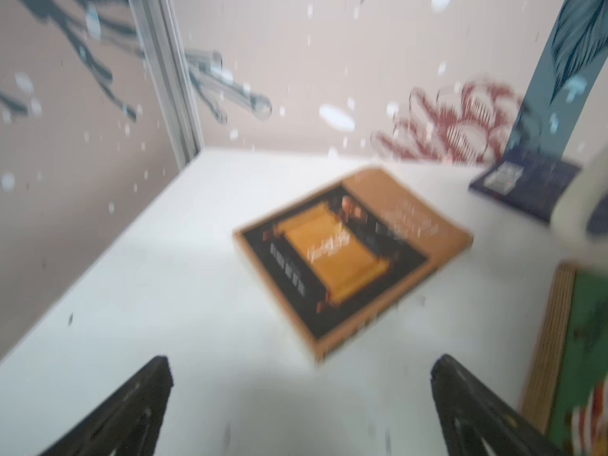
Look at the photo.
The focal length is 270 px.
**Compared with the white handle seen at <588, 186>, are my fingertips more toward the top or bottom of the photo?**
bottom

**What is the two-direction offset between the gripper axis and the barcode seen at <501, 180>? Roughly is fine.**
0.28 m to the right, then 0.04 m down

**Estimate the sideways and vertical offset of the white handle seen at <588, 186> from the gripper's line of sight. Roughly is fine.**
0.15 m to the right, then 0.04 m up

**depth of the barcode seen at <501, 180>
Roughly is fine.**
0.37 m

